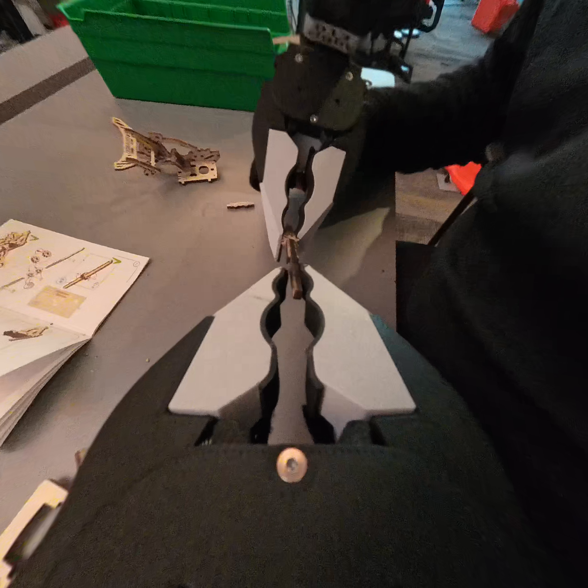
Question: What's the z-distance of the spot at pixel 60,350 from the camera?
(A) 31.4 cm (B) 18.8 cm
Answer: B

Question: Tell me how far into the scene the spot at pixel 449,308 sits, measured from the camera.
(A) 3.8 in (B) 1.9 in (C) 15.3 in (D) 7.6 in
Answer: D

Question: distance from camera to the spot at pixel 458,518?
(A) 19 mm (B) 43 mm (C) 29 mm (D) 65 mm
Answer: B

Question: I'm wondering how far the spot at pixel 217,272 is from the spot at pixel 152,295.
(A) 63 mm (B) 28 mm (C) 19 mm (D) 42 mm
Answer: A

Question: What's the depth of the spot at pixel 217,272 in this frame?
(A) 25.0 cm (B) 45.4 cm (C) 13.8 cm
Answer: A

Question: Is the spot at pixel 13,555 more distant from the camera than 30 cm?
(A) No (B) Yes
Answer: A

